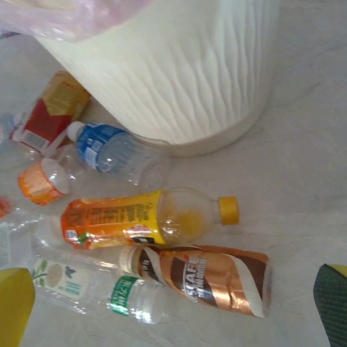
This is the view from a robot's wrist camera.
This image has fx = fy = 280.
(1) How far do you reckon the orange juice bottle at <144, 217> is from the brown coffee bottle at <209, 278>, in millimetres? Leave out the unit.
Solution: 92
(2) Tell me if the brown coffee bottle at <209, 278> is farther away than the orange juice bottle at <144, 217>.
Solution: no
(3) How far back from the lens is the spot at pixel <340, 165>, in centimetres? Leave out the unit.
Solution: 32.3
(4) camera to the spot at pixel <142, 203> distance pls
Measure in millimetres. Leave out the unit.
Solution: 310
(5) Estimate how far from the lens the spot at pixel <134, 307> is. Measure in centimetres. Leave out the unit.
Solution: 28.3
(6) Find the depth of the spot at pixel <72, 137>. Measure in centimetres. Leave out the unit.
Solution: 40.8
